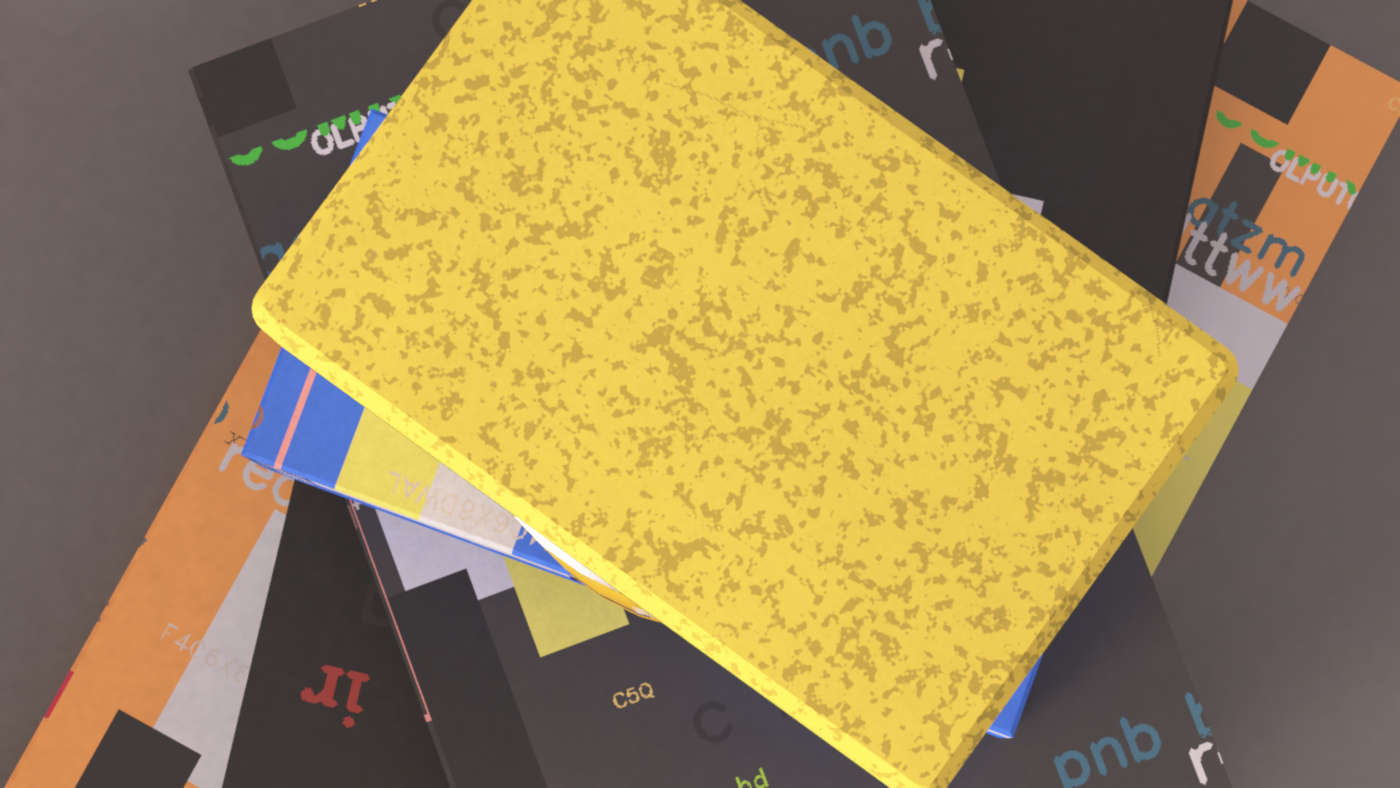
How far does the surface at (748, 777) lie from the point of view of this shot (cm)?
67.5
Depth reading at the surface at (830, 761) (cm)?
67.5
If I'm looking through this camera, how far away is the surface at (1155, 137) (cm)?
69.9
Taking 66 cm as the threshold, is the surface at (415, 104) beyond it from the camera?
no
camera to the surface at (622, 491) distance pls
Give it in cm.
50.5
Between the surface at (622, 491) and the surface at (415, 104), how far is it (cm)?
5.7
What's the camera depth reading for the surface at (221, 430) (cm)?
71.0
